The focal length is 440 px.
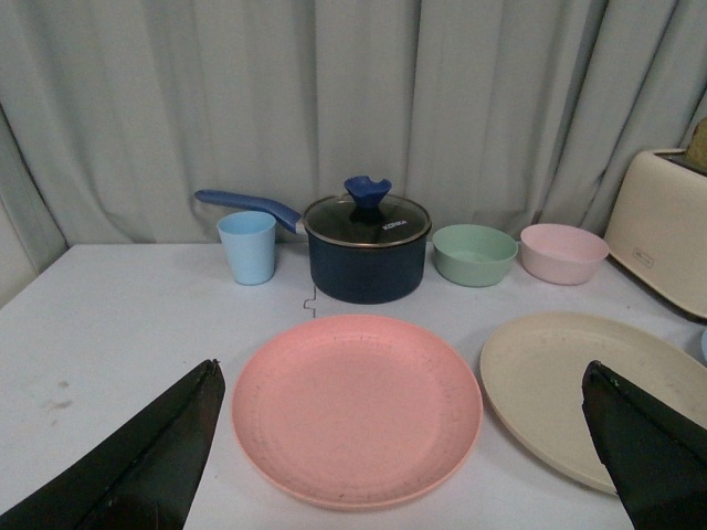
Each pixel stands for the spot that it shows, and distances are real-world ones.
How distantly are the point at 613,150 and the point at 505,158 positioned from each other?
155 millimetres

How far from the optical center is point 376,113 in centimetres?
57.8

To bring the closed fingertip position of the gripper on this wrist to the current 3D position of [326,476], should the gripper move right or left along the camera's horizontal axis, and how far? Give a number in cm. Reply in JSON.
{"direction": "left", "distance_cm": 3.1}

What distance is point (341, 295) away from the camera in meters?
0.571

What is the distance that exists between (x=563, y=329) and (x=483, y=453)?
0.199m

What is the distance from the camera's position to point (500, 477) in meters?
0.359

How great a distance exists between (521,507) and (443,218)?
43.2 centimetres

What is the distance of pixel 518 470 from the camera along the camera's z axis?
1.194 ft

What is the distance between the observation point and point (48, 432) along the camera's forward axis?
399mm

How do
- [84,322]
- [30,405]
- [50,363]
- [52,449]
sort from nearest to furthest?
1. [52,449]
2. [30,405]
3. [50,363]
4. [84,322]

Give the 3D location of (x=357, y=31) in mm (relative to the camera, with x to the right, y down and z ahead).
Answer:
(5, -284, 519)

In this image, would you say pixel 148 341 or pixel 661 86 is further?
pixel 661 86

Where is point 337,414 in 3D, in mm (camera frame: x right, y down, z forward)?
(-15, 135, 415)

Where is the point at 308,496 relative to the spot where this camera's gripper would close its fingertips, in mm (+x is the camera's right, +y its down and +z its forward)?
(-42, 147, 226)

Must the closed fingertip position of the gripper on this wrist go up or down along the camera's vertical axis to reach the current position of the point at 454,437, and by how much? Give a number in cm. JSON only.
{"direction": "down", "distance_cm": 12.2}

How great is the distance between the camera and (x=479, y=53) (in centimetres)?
53.4

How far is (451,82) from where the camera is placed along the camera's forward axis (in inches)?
21.77

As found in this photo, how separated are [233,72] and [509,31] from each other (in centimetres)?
34.2

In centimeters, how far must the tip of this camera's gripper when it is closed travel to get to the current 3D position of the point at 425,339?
38.2

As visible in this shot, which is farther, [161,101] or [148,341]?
[161,101]

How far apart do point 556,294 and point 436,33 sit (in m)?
0.367

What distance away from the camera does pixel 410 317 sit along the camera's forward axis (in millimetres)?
550

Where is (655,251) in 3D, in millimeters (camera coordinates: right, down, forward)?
(398, -27, 576)

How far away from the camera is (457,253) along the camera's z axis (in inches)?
26.62

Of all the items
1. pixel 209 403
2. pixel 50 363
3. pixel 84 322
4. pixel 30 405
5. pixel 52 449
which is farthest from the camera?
pixel 84 322

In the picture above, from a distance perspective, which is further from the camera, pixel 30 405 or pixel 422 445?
pixel 30 405

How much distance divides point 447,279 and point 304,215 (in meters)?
0.219
